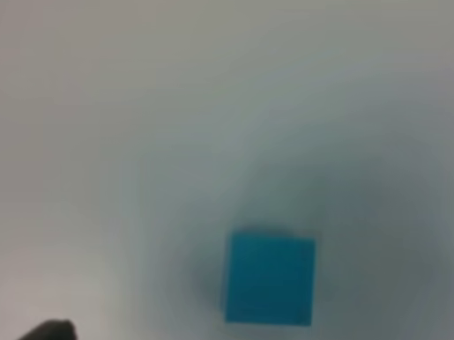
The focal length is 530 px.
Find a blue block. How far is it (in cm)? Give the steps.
Pixel: (270, 276)
Edge pixels: (267, 323), (272, 234)
Span in pixels = √((272 - 267)² + (323 - 234)²) = 89 px
Physical span ≈ 3.9 cm
Distance from the camera = focal length · physical span / span in pixels = 530 · 3.9 / 89 = 23.2 cm
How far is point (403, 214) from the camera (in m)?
0.282
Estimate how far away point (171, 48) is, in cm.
27.7
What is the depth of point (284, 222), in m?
0.273
